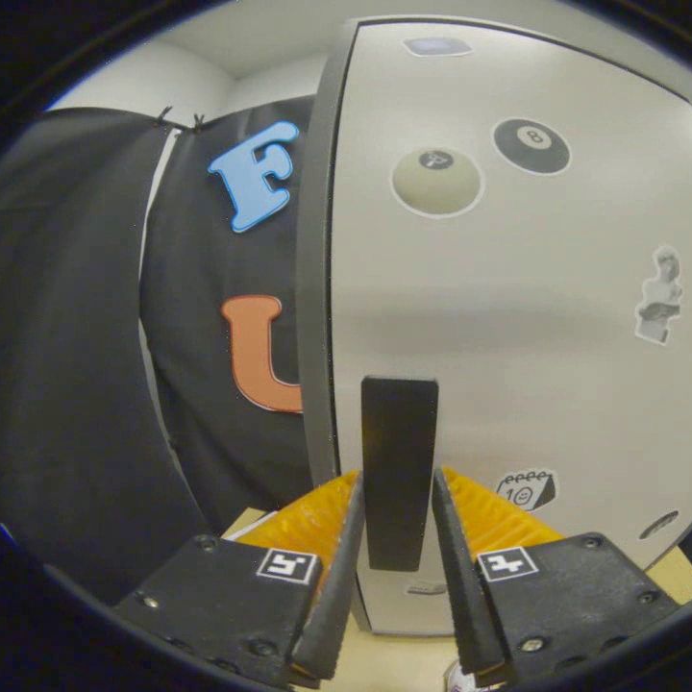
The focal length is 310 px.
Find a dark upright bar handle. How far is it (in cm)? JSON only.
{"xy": [398, 451], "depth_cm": 12.9}
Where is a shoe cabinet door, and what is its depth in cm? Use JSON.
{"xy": [536, 327], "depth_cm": 14.5}
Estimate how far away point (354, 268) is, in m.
0.151
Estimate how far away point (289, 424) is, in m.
0.652
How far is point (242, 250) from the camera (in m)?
0.616
